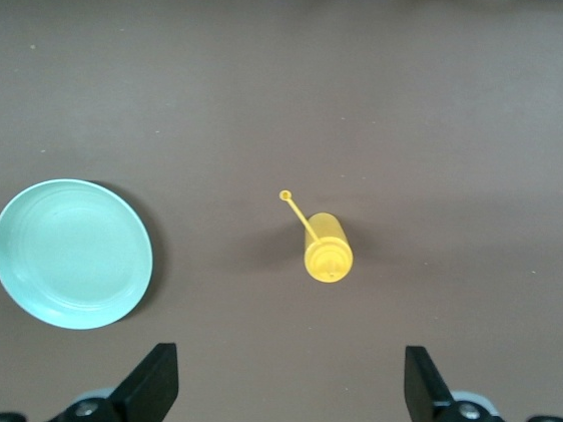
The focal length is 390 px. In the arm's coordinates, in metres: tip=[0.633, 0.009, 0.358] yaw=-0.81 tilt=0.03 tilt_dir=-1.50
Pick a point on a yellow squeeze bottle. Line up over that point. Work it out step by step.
Yellow squeeze bottle: at (328, 251)
Where the gripper would land: (302, 221)
Offset right in the image ≈ 0.026 m
Offset up in the image ≈ -0.006 m
Image right, in the arm's axes = (cos(yaw), sin(yaw)) = (cos(-0.81), sin(-0.81)) = (0.689, -0.724)
Image up, in the arm's axes = (-sin(yaw), cos(yaw)) = (0.724, 0.689)
Move = offset right × image right + offset up × image up = 0.026 × (0.689, -0.724) + (-0.006) × (0.724, 0.689) = (0.014, -0.023) m
New position = tip + move = (0.633, 0.009) + (0.014, -0.023) = (0.647, -0.014) m
Distance to move = √(0.014² + (-0.023)²) = 0.027 m
Lined up to begin with (within 0.02 m)? 0.027 ≥ 0.02, so no
